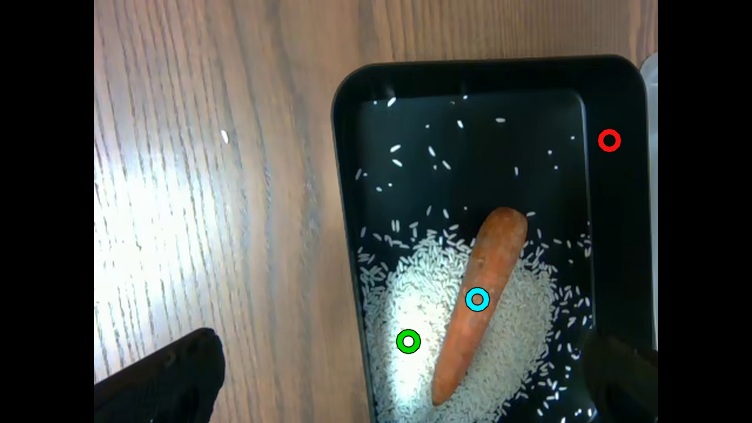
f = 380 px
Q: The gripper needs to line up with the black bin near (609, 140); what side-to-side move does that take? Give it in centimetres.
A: Right 13.8 cm.
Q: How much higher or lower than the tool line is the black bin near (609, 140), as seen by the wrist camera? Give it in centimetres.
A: Up 0.5 cm.
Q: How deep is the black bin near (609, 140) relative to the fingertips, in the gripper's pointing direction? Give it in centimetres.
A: Around 17.3 cm.
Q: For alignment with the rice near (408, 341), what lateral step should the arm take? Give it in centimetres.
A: Right 0.7 cm.
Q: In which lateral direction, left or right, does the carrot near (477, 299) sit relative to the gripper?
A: Right.
